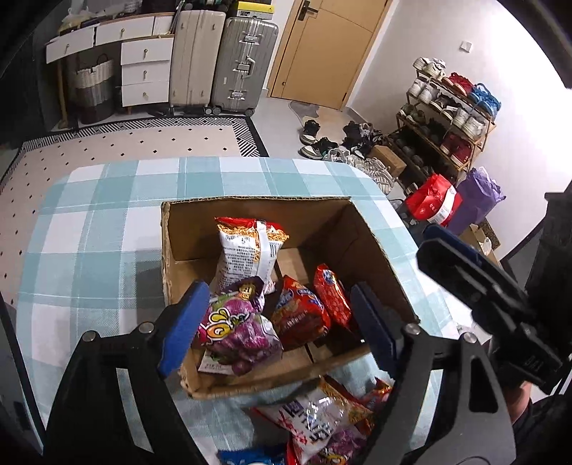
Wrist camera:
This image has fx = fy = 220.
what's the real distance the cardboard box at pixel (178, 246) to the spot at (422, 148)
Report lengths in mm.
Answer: The distance is about 1752 mm.
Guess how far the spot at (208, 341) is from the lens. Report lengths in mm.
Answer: I'd estimate 162 mm.
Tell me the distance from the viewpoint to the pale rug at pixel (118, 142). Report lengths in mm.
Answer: About 973 mm.
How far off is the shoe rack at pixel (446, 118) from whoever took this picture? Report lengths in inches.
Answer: 39.0 in or so.
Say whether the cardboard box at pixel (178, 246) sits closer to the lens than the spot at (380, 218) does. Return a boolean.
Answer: True
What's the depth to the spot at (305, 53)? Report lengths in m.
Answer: The depth is 1.617 m.
